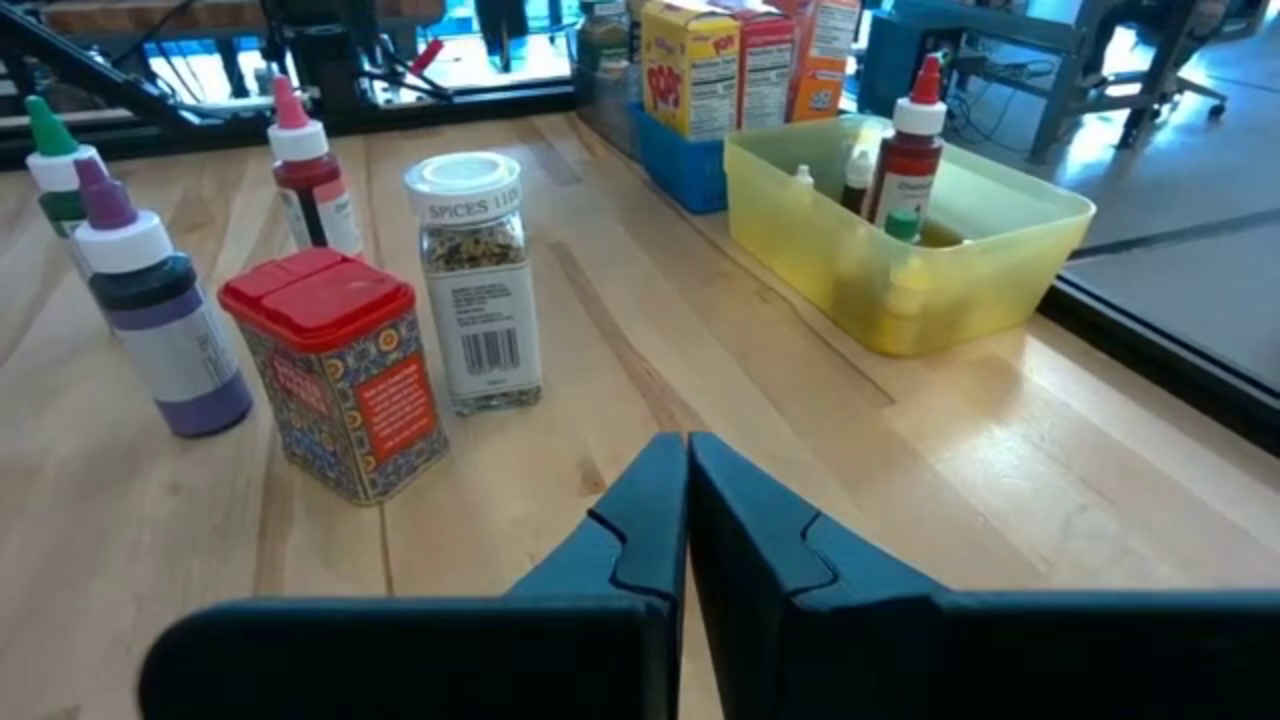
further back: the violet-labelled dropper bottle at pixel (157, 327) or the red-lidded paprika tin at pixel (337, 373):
violet-labelled dropper bottle
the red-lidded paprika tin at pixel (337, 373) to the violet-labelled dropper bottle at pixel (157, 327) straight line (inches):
3.8
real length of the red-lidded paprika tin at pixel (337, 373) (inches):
3.9
